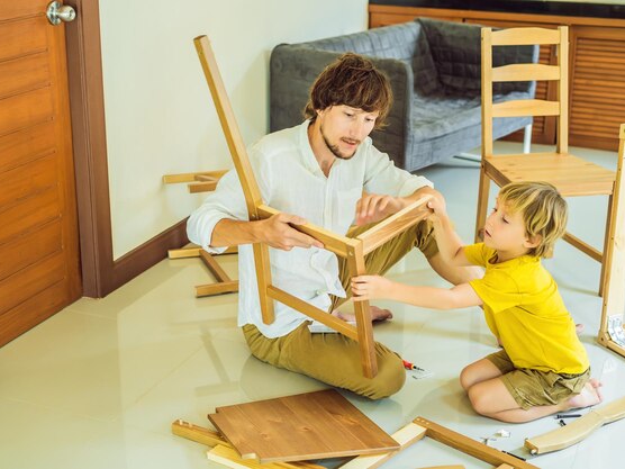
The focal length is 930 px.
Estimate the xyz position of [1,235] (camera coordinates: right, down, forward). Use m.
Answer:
(-0.94, 0.00, 2.82)

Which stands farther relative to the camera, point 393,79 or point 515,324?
point 393,79

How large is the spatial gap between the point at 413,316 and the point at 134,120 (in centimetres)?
120

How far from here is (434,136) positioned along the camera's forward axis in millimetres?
4174

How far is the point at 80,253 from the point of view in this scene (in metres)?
3.20

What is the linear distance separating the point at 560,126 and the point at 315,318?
1.62m

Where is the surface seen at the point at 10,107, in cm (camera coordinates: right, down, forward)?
(-90, -38, 276)

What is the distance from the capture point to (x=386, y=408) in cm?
260

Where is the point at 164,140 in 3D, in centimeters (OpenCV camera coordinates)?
(-56, -36, 350)

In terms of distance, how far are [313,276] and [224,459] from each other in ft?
2.04

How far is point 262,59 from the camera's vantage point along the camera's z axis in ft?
13.7

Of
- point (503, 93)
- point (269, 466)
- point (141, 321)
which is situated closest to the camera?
point (269, 466)

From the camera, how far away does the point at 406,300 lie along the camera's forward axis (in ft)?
7.81

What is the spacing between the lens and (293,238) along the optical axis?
2315 millimetres

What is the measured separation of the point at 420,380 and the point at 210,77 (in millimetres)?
1094

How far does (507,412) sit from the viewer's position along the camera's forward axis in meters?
2.54

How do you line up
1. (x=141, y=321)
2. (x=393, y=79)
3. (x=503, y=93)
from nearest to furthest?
1. (x=141, y=321)
2. (x=393, y=79)
3. (x=503, y=93)

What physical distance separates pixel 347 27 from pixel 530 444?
3308 millimetres

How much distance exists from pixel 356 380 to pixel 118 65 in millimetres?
1392

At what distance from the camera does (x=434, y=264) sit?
306 cm

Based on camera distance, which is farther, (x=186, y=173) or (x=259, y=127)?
(x=259, y=127)

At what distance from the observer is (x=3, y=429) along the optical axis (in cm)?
244

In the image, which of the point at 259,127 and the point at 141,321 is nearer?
the point at 141,321
